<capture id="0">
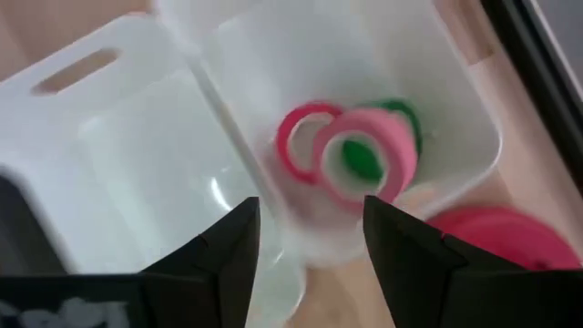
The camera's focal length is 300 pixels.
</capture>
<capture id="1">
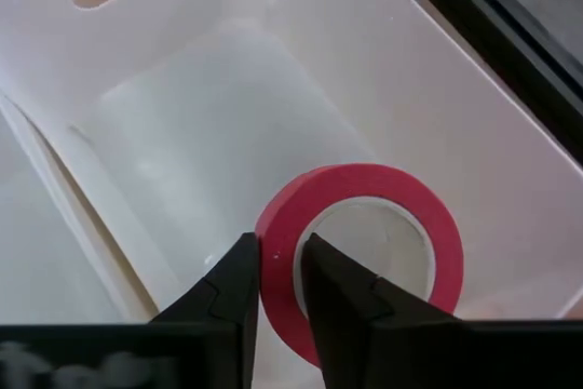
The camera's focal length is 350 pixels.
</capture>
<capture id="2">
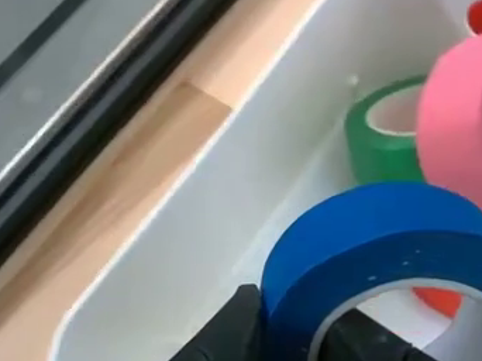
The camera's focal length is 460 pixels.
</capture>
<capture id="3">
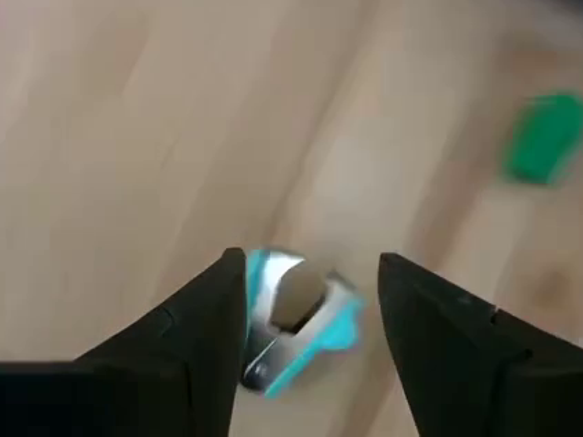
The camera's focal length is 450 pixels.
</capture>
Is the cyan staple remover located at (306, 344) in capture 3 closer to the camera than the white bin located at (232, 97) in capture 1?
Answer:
yes
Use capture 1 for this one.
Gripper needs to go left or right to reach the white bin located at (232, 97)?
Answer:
left
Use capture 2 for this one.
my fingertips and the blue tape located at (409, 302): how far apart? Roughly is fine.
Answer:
12 cm
